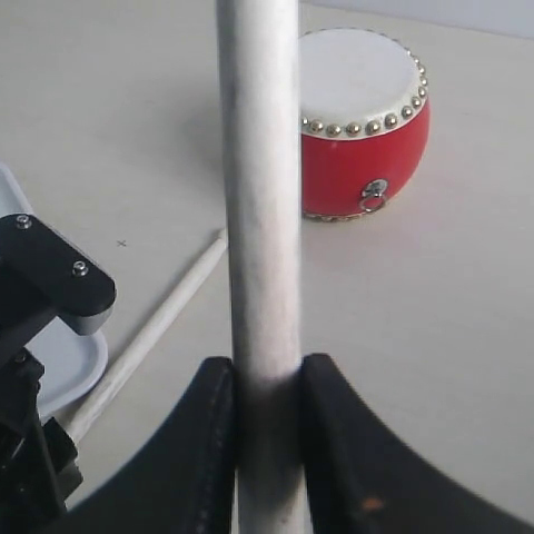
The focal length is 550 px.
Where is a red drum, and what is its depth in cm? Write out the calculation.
Position in the image: (364, 83)
Opposite edges: (363, 30), (366, 212)
Apparent span = √((366 - 363)² + (212 - 30)²) = 182 px
True span ≈ 14.0 cm
Depth = focal length · true span / apparent span = 550 · 14.0 / 182 = 42.3 cm
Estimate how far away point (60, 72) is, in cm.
58.6
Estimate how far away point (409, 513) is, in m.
0.063
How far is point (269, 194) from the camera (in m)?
0.093
